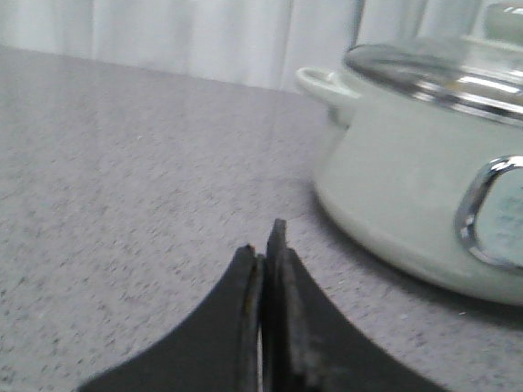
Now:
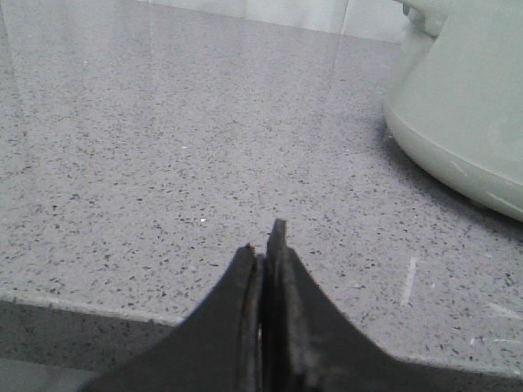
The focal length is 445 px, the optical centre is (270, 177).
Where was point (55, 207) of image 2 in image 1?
[3, 293]
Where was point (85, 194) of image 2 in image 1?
[33, 276]
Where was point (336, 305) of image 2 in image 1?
hidden
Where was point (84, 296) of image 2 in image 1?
[35, 383]
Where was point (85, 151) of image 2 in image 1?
[31, 231]
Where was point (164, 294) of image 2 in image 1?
hidden
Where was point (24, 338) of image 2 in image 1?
out of view
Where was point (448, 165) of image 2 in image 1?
[367, 233]
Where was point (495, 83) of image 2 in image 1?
[399, 167]
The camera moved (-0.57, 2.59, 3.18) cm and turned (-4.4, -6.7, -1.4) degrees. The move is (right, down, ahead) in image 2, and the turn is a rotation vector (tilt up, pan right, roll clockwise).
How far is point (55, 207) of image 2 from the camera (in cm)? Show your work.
In image 1: (3, 293)
Lens distortion: small
Corrected for the turn = (3, 293) rotated by (4.4, 6.7, 1.4) degrees = (71, 246)
Shift in y = 246 − 207 = 39 px
Pixels from centre = 246 − 177 = 69 px
Depth = (focal length × move down − pixels from centre × move ahead) / shift = (445 × 2.59 − 69 × 3.18) / 39 = (1152.55 − 219.42) / 39 = 933.13 / 39 = 23.9 cm
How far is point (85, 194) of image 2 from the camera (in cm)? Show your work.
In image 1: (33, 276)
Lens distortion: small
Corrected for the turn = (33, 276) rotated by (4.4, 6.7, 1.4) degrees = (97, 232)
Shift in y = 232 − 194 = 38 px
Pixels from centre = 232 − 177 = 55 px
Depth = (focal length × move down − pixels from centre × move ahead) / shift = (445 × 2.59 − 55 × 3.18) / 38 = (1152.55 − 174.9) / 38 = 977.65 / 38 = 25.7 cm
